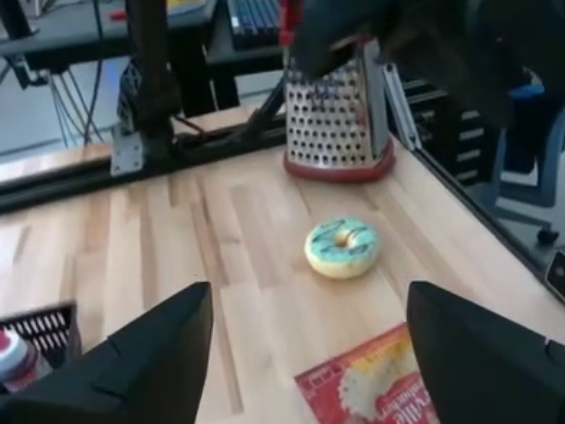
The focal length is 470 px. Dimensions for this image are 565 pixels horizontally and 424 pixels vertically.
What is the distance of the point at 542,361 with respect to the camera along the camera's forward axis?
68 mm

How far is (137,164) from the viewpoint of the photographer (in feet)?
2.395

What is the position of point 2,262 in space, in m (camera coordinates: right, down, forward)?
(-0.380, 0.068, 0.615)

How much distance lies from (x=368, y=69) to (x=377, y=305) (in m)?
0.293

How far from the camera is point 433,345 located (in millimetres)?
93

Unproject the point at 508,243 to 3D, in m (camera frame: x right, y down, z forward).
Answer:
(0.254, 0.036, 0.530)

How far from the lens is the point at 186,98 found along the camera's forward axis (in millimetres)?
1044

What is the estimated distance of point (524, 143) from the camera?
1.214m

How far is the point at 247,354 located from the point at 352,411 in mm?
121

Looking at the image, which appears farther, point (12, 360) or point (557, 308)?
point (557, 308)

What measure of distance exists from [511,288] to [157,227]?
435 millimetres

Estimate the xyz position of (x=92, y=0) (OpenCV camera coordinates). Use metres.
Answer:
(-0.474, -0.527, 1.147)

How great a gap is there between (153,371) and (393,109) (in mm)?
711

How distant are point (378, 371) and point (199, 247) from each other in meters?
0.281

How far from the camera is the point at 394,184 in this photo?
64.4cm

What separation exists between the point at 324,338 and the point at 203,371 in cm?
37.3

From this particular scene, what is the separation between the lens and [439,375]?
3.59 inches

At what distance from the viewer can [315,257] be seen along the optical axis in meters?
0.513

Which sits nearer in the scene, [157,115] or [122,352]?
[122,352]

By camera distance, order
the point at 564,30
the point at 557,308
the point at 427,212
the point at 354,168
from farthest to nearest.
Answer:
the point at 354,168 > the point at 427,212 > the point at 557,308 > the point at 564,30

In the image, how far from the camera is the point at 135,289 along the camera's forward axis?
21.27 inches

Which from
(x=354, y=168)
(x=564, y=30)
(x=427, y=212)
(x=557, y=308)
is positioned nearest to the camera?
(x=564, y=30)

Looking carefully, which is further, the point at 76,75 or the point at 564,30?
the point at 76,75
